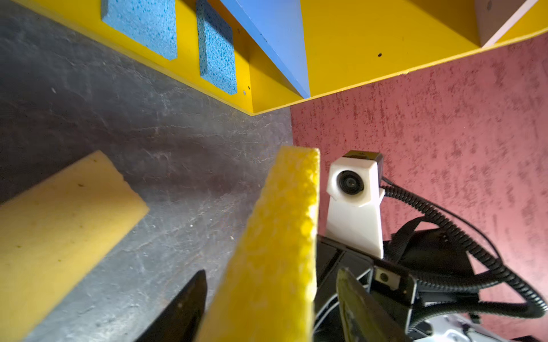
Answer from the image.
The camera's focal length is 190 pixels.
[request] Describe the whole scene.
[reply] A gripper holds a yellow, sponge-like block above a dark grey surface, where another yellow block lies. Along the top is a yellow container with blue blocks in it. On the right are a white camera-like device, black ribbed cables and a mottled pink background.
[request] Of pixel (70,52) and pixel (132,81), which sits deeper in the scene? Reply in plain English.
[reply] Between pixel (70,52) and pixel (132,81), the one lying at greater depth is pixel (132,81).
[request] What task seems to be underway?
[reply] Moving or sorting foam blocks
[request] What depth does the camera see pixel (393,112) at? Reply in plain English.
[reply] The distance between the lens and pixel (393,112) is 62.7 centimetres.
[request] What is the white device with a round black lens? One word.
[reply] Camera
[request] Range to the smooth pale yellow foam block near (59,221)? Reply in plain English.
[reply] The smooth pale yellow foam block near (59,221) sits 14.5 centimetres from the camera.
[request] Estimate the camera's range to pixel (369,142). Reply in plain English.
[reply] Pixel (369,142) lies at roughly 65.6 centimetres from the camera.
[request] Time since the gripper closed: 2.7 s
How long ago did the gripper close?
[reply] The gripper closed 2.7 s ago.
